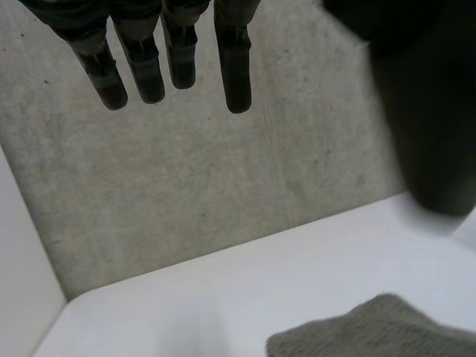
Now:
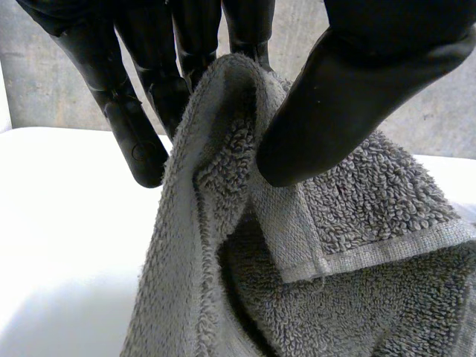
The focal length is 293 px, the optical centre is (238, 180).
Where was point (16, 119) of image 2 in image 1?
[68, 292]
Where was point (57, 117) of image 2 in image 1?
[100, 278]
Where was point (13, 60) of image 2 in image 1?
[55, 247]
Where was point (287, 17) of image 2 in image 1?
[261, 124]
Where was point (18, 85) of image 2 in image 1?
[63, 264]
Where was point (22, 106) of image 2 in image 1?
[70, 280]
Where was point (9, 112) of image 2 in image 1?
[61, 289]
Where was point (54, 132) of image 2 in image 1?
[101, 294]
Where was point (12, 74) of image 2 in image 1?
[57, 258]
